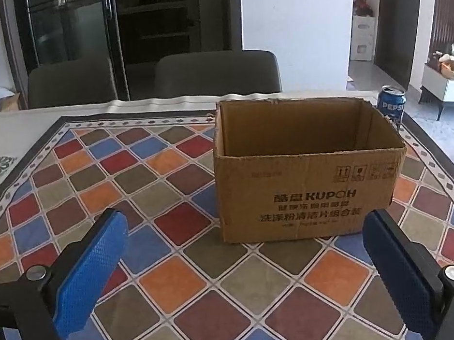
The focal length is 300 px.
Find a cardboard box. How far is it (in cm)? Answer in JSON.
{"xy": [300, 169], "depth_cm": 32.1}
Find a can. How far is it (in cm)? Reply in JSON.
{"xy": [392, 99], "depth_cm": 56.2}
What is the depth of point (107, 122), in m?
0.726
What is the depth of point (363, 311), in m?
0.282
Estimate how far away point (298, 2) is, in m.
1.416
